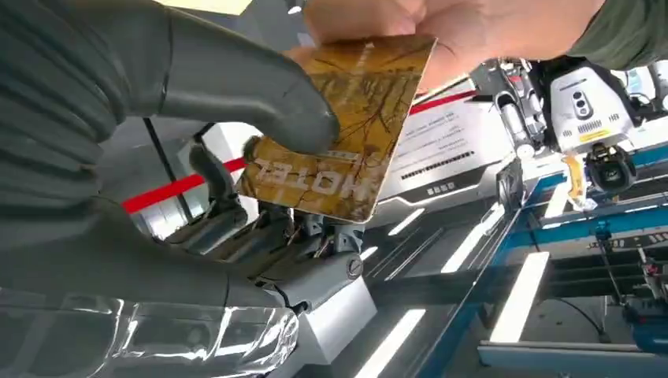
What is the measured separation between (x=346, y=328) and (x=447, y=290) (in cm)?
116.0

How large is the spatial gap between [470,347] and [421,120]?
4.696 meters

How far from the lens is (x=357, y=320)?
3775mm

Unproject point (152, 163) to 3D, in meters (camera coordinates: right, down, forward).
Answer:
(-1.782, -0.285, 3.306)

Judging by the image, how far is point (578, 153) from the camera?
1.673 meters

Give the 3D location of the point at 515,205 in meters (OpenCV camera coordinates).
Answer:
(2.576, 0.192, 4.823)

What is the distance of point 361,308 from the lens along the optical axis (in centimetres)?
388.0

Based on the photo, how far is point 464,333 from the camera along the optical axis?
9.148 feet

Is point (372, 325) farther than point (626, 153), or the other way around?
point (372, 325)

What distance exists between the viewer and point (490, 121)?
6.481m

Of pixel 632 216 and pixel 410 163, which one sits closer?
pixel 632 216

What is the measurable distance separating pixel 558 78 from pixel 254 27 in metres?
1.388

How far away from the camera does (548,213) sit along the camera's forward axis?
13.743 ft

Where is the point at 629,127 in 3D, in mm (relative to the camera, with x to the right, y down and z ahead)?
(1319, -289, 1505)

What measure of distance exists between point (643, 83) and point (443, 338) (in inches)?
78.55

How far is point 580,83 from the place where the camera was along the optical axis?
5.026 feet

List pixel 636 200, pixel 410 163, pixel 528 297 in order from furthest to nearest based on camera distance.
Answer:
pixel 410 163
pixel 636 200
pixel 528 297

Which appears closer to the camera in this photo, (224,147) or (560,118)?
(560,118)

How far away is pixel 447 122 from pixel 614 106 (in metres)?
5.166

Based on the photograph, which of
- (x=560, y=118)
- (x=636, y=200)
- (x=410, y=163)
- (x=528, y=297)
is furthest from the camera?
(x=410, y=163)

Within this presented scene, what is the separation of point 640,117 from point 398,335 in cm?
235.7

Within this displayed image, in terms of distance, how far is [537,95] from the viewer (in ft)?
5.539

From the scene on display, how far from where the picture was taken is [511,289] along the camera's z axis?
2.924 metres
